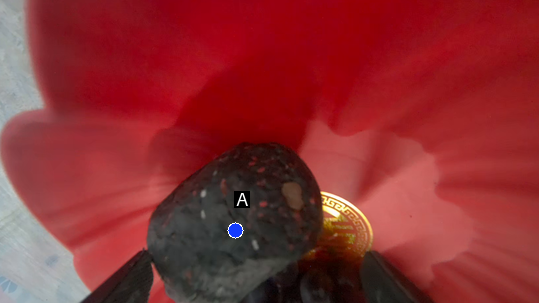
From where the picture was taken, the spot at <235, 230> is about 0.071 metres away.
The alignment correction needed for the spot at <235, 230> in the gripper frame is 0.006 metres left and 0.031 metres up.
